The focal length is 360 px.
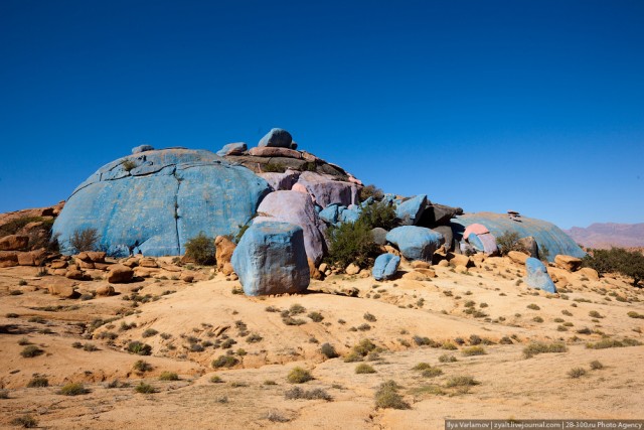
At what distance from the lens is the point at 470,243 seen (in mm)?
34562

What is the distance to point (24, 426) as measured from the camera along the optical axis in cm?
567

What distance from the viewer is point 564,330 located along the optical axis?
1495 cm

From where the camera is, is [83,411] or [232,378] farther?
[232,378]

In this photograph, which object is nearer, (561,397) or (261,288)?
(561,397)

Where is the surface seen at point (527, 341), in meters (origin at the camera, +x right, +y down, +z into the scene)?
(7.89, 4.86, 13.62)

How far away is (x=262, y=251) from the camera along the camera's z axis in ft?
56.5

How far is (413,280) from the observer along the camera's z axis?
2264 centimetres

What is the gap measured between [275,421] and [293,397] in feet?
5.30

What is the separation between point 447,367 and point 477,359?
4.01 ft

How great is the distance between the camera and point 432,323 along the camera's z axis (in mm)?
15023

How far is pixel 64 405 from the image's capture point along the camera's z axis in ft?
23.4

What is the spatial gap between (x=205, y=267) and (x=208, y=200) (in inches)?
312

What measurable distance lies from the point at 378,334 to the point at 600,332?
9.30 meters

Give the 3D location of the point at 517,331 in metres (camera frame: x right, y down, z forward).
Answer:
(8.01, 4.78, 14.54)

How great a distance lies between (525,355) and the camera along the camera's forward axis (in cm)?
955

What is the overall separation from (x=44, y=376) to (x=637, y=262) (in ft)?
135

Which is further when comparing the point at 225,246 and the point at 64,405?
the point at 225,246

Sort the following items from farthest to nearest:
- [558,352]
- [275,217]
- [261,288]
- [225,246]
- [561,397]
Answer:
[275,217], [225,246], [261,288], [558,352], [561,397]

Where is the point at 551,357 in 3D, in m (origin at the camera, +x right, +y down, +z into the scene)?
(5.80, 3.60, 8.96)

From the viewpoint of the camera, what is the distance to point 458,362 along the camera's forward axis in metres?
10.3

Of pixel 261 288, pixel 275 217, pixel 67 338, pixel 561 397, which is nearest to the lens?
pixel 561 397

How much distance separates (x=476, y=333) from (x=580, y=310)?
297 inches
